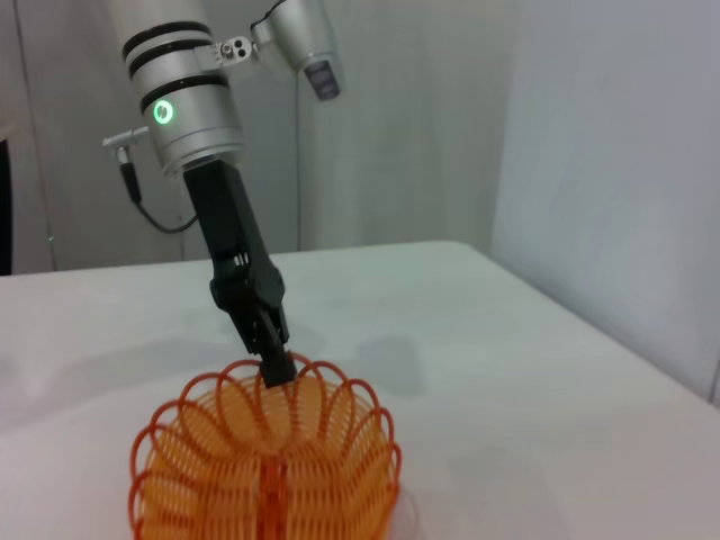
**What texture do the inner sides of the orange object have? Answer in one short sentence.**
They have a woven, wicker-like texture.

**When you look at this picture and think about how far things are from the camera, which would you say is nearer, point <371, 298> or point <87, 414>?**
Point <87, 414>.

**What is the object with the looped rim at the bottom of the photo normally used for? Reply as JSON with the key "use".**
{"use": "holding or carrying items such as fruit or bread"}

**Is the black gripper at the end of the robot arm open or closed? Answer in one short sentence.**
The gripper looks closed, with its fingers together at the rim of the object below it.

**Give me the depth of point <354, 191>.**
157.7 cm.

**Estimate the distance from the camera to the basket seen at <264, 474>.**
41.1 cm.

